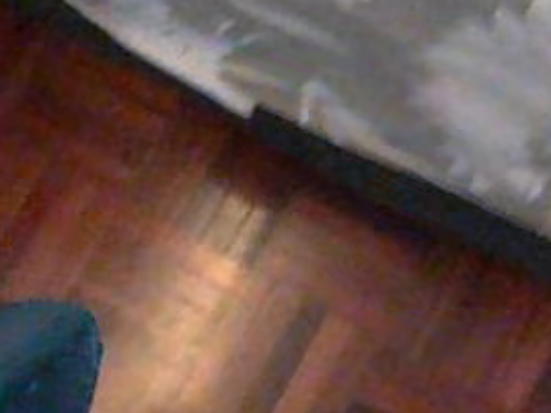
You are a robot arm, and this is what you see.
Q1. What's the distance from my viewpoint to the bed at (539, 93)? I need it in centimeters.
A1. About 37.1 cm.

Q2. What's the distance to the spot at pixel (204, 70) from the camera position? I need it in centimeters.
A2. About 55.0 cm.

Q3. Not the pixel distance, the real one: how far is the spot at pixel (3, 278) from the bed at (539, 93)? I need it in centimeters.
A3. About 52.2 cm.

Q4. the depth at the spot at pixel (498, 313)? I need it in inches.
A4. About 25.5 in.

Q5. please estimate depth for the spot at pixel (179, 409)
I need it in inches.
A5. About 27.1 in.

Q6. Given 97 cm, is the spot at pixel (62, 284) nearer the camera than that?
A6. Yes.

